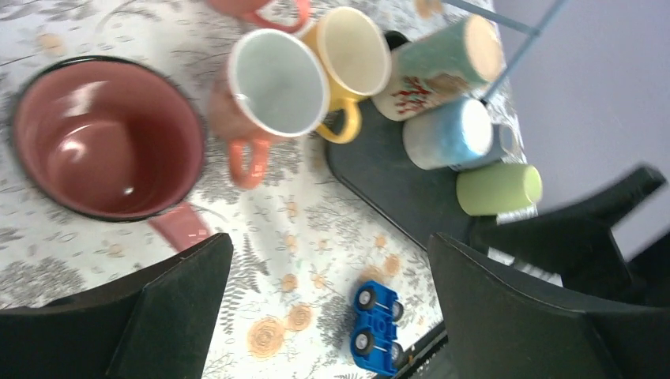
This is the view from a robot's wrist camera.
1. Does the camera see the dark red mug at (103, 142) from a shorter distance than the tall patterned mug at (438, 67)? Answer yes or no.
yes
2. Would you say the light blue mug at (446, 133) sits under 20 inches away from the camera? Answer yes or no.
yes
3. Is it more than 5 inches from the camera to pixel (518, 313)? Answer yes or no.
no
4. Camera distance of the yellow mug at (351, 51)?
The depth is 13.4 inches.
